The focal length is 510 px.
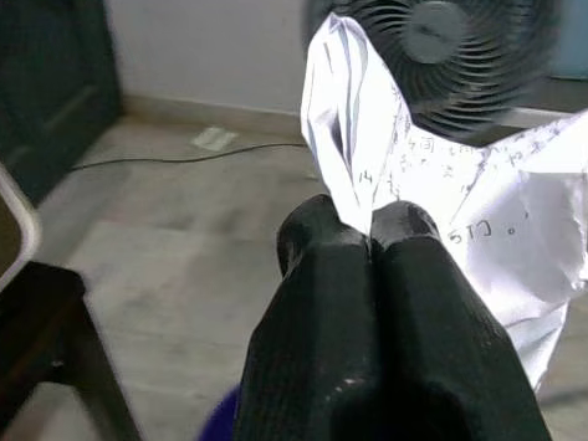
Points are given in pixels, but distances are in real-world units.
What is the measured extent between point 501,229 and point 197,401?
0.856 meters

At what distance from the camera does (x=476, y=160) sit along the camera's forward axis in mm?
124

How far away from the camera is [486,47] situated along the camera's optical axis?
0.473 meters

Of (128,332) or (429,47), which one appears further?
(128,332)

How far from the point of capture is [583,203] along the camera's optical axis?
0.115 metres

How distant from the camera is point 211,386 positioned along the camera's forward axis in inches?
35.87

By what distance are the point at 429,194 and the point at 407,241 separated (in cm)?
4.6

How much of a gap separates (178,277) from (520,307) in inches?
40.16

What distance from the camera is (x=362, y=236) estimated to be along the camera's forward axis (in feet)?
0.266

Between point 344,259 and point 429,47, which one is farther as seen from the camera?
point 429,47

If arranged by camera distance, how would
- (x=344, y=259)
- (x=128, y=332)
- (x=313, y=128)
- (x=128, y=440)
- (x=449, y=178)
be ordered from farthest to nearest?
(x=128, y=332)
(x=128, y=440)
(x=449, y=178)
(x=313, y=128)
(x=344, y=259)

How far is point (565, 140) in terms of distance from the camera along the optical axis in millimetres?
117

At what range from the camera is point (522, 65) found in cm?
47.4

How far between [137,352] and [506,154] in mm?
939

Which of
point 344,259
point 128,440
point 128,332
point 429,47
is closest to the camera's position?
point 344,259

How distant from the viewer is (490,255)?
123 millimetres

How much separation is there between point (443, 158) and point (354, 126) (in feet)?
0.124

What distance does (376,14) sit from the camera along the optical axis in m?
0.479

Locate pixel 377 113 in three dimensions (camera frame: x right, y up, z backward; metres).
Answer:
(0.016, 0.021, -0.099)

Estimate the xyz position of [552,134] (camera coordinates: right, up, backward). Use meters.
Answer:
(0.062, 0.021, -0.119)

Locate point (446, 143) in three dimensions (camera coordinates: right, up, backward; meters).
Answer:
(0.037, 0.019, -0.123)

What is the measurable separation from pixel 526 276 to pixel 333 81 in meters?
0.070

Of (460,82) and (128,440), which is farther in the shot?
(128,440)
